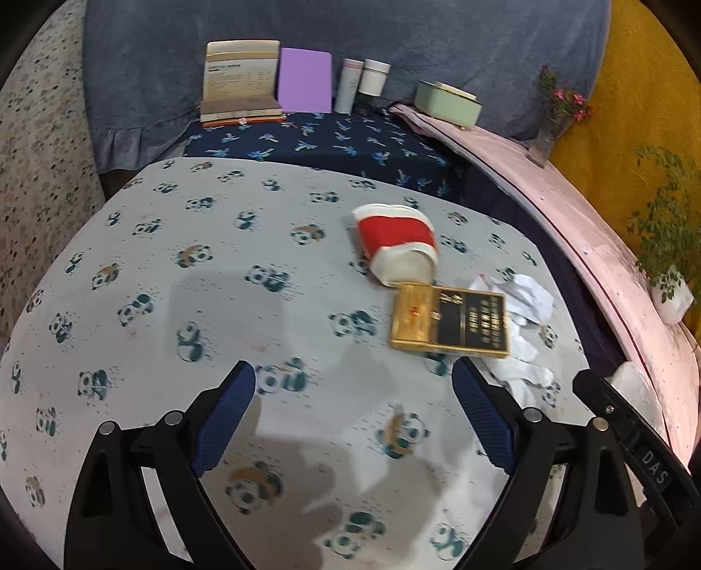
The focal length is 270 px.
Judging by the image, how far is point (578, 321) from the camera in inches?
18.00

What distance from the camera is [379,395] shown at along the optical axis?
0.17 meters

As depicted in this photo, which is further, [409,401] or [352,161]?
[352,161]

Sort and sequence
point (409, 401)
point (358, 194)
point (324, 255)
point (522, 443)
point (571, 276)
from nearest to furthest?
point (522, 443), point (409, 401), point (324, 255), point (358, 194), point (571, 276)

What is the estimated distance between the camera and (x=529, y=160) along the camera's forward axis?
0.83 metres

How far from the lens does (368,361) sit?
190 millimetres

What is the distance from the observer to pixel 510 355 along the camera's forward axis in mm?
204

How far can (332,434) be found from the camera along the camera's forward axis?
0.15 m

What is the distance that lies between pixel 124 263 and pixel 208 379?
15.7cm

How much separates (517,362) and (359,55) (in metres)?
0.90

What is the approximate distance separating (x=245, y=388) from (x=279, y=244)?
0.17 meters

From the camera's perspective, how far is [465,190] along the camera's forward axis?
2.343 ft

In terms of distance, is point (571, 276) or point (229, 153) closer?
point (229, 153)

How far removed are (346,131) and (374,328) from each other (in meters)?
0.58

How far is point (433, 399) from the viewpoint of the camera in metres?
0.18

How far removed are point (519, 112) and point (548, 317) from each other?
1086 mm

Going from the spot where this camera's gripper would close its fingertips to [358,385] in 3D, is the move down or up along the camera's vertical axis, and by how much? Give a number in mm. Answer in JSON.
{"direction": "down", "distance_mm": 34}

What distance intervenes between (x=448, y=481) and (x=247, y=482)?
129mm

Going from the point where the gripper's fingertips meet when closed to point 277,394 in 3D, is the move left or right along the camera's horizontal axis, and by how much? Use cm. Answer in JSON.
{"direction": "left", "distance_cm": 4.7}

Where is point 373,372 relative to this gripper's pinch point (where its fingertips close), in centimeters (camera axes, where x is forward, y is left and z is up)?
(5.4, -1.6, -2.7)

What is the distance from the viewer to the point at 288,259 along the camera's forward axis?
0.24m

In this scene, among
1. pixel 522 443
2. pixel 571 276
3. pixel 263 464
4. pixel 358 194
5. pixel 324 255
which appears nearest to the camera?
pixel 522 443

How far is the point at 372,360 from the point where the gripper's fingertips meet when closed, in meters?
0.07

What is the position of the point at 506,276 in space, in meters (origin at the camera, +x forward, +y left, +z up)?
(0.293, -0.191, 0.010)

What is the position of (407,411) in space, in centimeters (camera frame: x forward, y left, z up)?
(16.9, -3.9, -8.8)

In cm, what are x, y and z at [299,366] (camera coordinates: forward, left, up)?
(17.6, 3.6, -5.6)

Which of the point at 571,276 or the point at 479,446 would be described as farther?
the point at 571,276
